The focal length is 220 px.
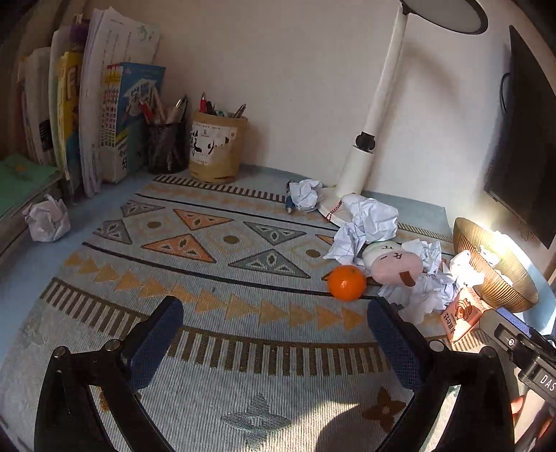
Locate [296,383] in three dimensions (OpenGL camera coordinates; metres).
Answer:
(0.014, -0.114, -0.131)

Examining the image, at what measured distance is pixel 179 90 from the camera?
36.0cm

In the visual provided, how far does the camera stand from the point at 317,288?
22.2 cm

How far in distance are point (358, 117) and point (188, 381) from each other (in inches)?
19.16

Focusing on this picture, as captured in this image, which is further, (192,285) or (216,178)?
(216,178)

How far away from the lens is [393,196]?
485 millimetres

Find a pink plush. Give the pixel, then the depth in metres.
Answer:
(393, 265), 0.184 metres

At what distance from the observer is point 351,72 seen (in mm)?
346

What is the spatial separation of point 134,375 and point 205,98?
0.46 m

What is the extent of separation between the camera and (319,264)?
0.26 metres

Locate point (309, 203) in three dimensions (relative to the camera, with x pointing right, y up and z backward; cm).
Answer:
(4.8, 3.4, -33.8)

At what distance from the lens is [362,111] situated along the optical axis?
1.274 feet

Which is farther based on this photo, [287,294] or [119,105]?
[119,105]

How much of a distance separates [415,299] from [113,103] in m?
0.47

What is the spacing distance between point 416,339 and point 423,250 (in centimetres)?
20.2

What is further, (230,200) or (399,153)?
(399,153)

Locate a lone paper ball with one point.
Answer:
(47, 222)

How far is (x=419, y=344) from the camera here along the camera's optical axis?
62 millimetres

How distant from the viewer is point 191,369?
0.12m
